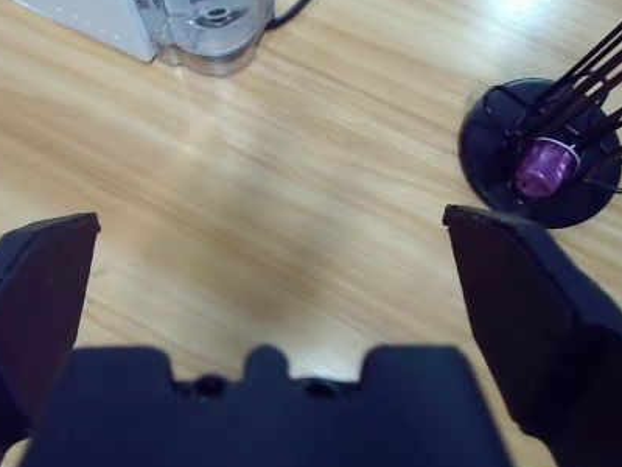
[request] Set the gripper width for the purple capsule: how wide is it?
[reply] about 3.2 cm
